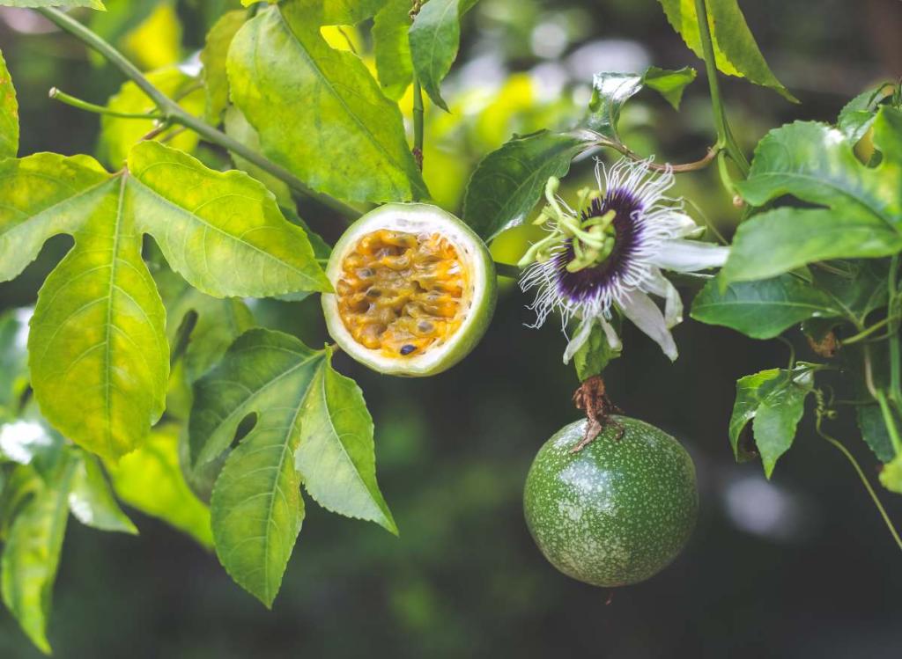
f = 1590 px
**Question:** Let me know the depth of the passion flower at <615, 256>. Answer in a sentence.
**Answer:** The picture puts the passion flower at <615, 256> at a depth of 0.528 meters.

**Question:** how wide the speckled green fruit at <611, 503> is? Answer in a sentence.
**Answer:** To grasp the speckled green fruit at <611, 503>, the gripper must open about 0.060 meters.

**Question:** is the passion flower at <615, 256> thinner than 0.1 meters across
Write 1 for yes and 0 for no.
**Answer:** 1

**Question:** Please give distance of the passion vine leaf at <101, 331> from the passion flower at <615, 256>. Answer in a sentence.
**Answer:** In the real scene, the passion vine leaf at <101, 331> and the passion flower at <615, 256> are separated by 0.184 meters, point to point.

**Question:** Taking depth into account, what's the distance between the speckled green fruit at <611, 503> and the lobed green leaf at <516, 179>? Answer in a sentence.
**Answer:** distance from the speckled green fruit at <611, 503> to the lobed green leaf at <516, 179> is roughly 0.120 meters

